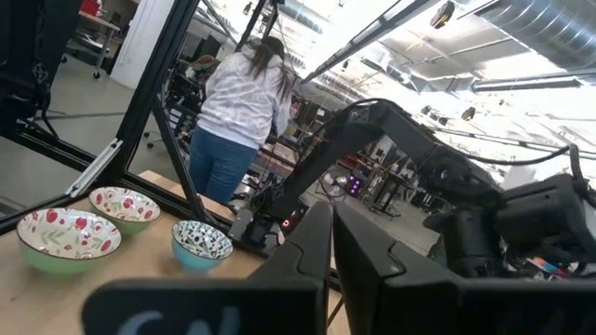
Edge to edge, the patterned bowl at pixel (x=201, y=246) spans 123 millimeters.
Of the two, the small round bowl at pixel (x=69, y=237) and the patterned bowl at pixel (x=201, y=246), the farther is the patterned bowl.
